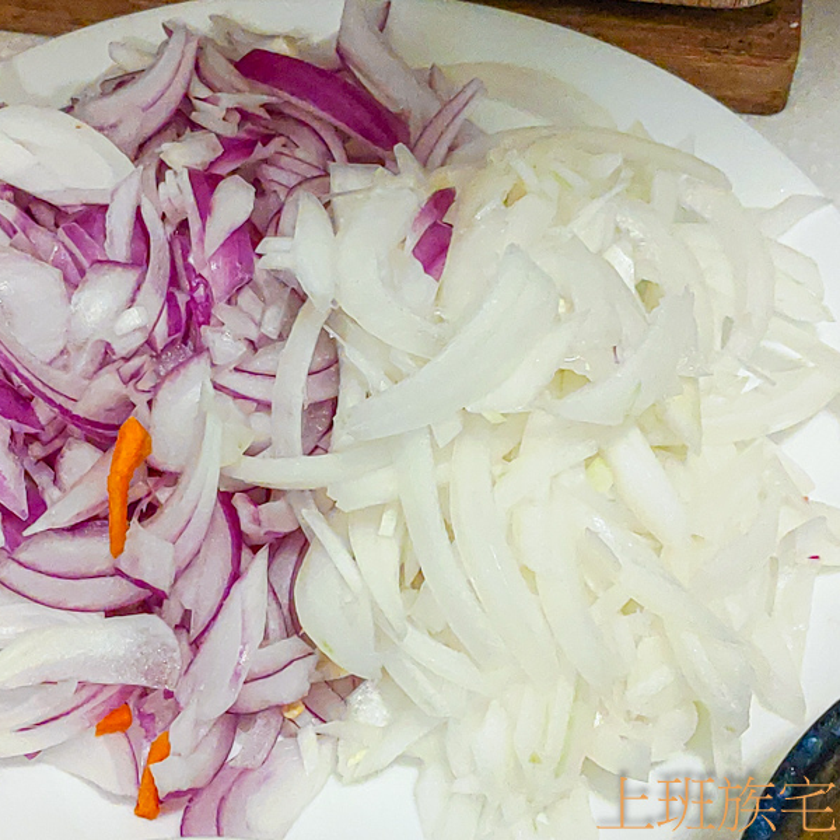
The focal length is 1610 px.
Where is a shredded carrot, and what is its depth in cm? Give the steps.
Position in the image: (122, 479)
Edge pixels: (112, 556), (135, 419)
Size in pixels = sqrt((135 - 112)**2 + (556 - 419)**2) = 139 px
Real size ~ 3.1 cm
Depth = focal length * real size / size in pixels = 1610 * 3.1 / 139 = 35.9 cm
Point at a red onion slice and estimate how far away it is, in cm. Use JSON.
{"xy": [88, 654], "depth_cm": 34.4}
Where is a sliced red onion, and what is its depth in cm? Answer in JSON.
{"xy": [9, 342], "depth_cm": 36.3}
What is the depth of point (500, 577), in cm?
33.5
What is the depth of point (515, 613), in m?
0.335
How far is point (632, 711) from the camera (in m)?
0.340
